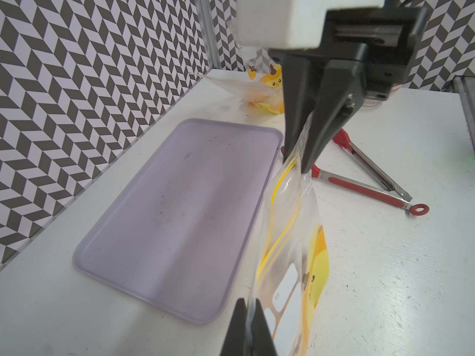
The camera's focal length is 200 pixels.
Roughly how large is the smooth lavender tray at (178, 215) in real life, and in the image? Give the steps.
Physical size: about 38.4 cm
Edge pixels: (141, 299), (218, 121)
Size in pixels = sqrt((218 - 141)^2 + (299 - 121)^2) = 194 px
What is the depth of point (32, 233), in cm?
39.9
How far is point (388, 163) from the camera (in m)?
0.366
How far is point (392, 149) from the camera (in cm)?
38.4
